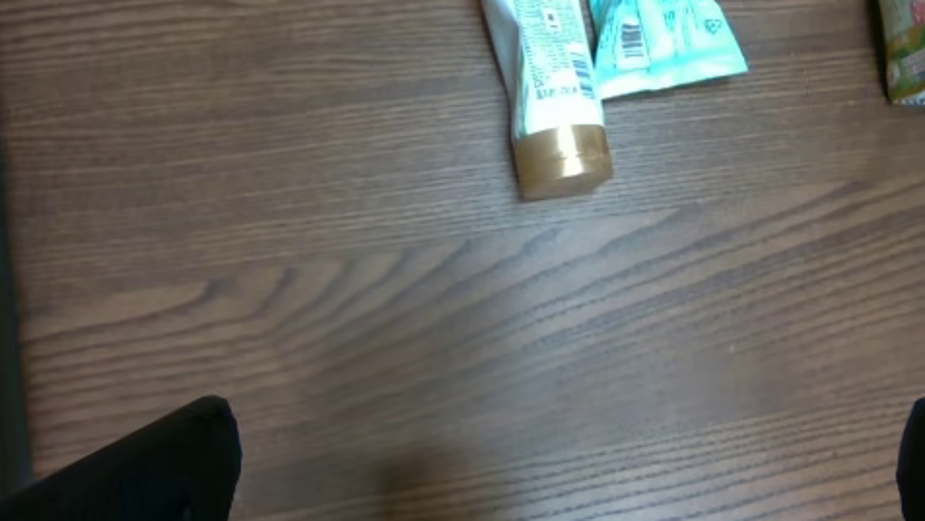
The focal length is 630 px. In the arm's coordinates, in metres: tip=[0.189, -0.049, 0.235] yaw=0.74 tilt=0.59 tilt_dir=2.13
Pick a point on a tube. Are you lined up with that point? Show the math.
Tube: at (548, 98)
Where the gripper would land: (500, 326)
Gap right in the image ~ 0.020 m
Gap up in the image ~ 0.112 m
Image right, in the arm's axes = (cos(yaw), sin(yaw)) = (cos(0.74), sin(0.74)) = (0.738, 0.674)
Image up, in the arm's axes = (-sin(yaw), cos(yaw)) = (-0.674, 0.738)
Move = gap right * image right + gap up * image up = 0.020 * (0.738, 0.674) + 0.112 * (-0.674, 0.738) = (-0.061, 0.096) m
Target = tip + move = (0.189, -0.049) + (-0.061, 0.096) = (0.128, 0.047) m
Distance to move = sqrt((-0.061)**2 + 0.096**2) = 0.114 m
Lined up (within 0.02 m)? 0.114 >= 0.02, so no
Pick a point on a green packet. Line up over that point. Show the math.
Green packet: at (669, 49)
Where the gripper would land: (500, 326)
Gap right in the image ~ 0.087 m
Gap up in the image ~ 0.149 m
Image right, in the arm's axes = (cos(yaw), sin(yaw)) = (cos(0.74), sin(0.74)) = (0.738, 0.674)
Image up, in the arm's axes = (-sin(yaw), cos(yaw)) = (-0.674, 0.738)
Move = gap right * image right + gap up * image up = 0.087 * (0.738, 0.674) + 0.149 * (-0.674, 0.738) = (-0.036, 0.169) m
Target = tip + move = (0.189, -0.049) + (-0.036, 0.169) = (0.153, 0.120) m
Distance to move = sqrt((-0.036)**2 + 0.169**2) = 0.173 m
Lined up to begin with (within 0.02 m)? 0.173 >= 0.02, so no
